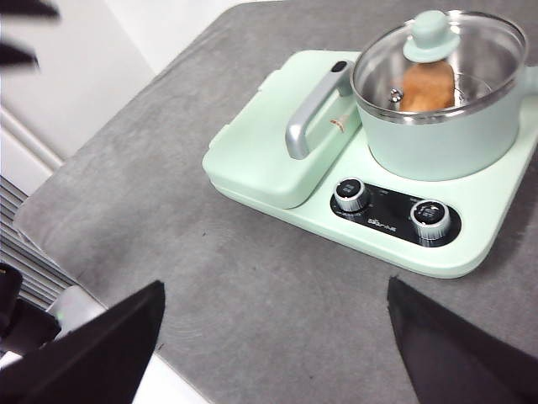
- fingertip closer (the lid at (x=458, y=38) or the pot at (x=437, y=139)): The pot
- the orange-brown potato at (x=428, y=87) offset left or right: Right 14.3 cm
- the orange-brown potato at (x=428, y=87) distance from viewpoint: 35.9 cm
